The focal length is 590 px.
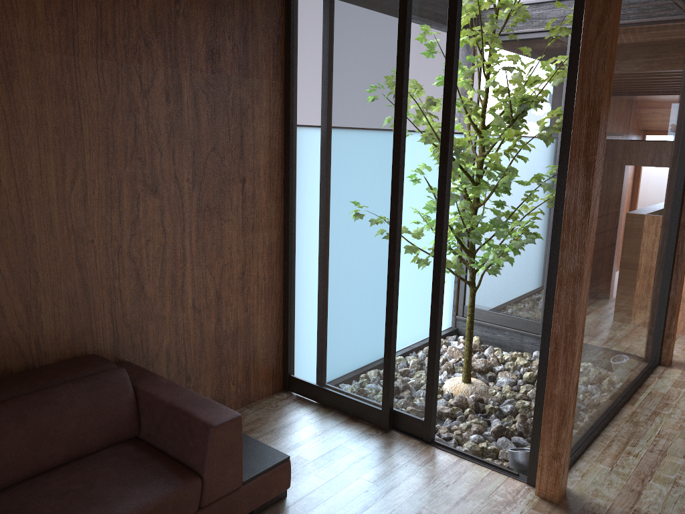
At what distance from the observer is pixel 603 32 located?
2.12 m

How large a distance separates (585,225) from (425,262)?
2.63ft

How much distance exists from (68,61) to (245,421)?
6.22 feet

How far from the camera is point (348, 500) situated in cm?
247

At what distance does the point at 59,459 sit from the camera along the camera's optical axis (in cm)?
208

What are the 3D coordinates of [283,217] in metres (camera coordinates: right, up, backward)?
(-0.38, 0.24, -3.31)

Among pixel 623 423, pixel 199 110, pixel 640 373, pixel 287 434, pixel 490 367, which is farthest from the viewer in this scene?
pixel 490 367

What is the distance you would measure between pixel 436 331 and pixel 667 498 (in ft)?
3.96

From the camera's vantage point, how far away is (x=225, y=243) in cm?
302

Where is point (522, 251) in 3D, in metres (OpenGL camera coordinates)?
(1.34, 0.07, -4.66)

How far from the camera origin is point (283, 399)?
134 inches

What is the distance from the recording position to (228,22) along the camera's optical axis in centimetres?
283

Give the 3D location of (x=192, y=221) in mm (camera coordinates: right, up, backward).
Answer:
(-765, 187, -2836)

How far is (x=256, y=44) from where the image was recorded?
2.98 meters

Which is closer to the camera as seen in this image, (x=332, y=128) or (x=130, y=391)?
(x=130, y=391)

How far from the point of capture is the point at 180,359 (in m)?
2.90

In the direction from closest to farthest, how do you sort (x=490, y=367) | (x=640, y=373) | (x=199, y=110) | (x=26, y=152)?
(x=26, y=152), (x=199, y=110), (x=640, y=373), (x=490, y=367)

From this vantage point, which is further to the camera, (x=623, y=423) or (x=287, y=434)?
(x=623, y=423)

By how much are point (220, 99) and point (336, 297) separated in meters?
1.16

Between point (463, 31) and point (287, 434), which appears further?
point (463, 31)

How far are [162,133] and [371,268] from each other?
1170mm

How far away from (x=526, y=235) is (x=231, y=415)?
1.84m

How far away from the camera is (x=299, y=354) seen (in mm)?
3405
